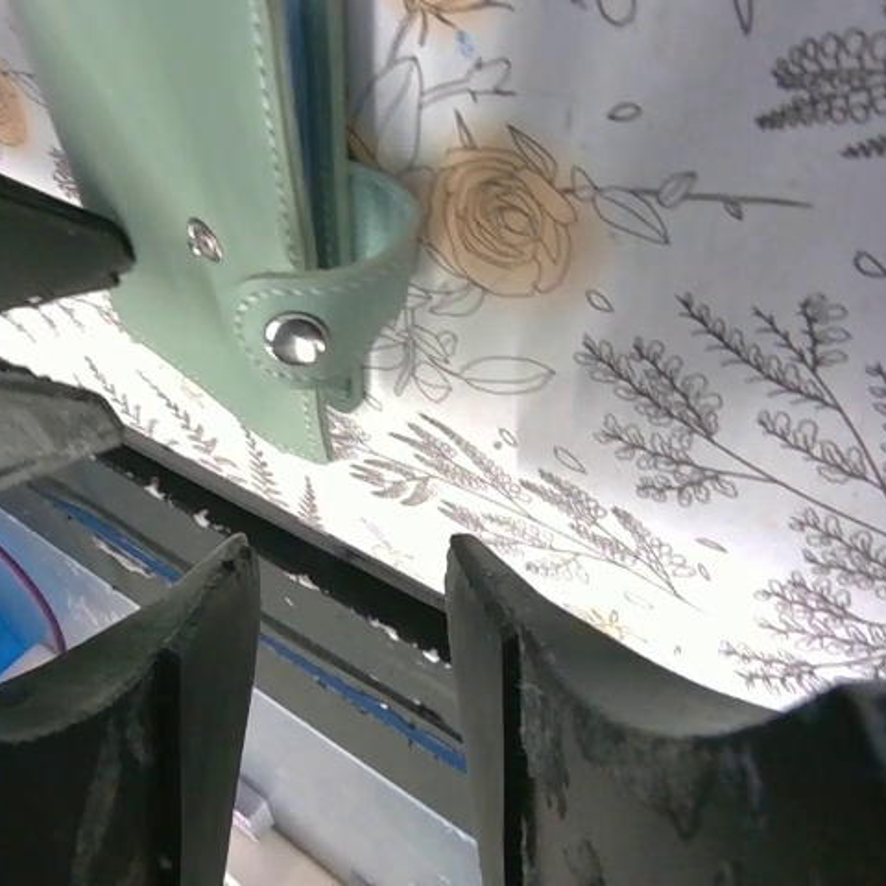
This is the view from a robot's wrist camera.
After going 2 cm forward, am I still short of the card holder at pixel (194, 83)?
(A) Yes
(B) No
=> A
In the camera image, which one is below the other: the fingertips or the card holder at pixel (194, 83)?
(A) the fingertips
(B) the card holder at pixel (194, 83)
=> A
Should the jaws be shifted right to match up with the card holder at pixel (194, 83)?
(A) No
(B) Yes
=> A
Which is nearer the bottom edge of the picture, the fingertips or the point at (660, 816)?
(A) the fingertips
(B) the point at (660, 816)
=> B
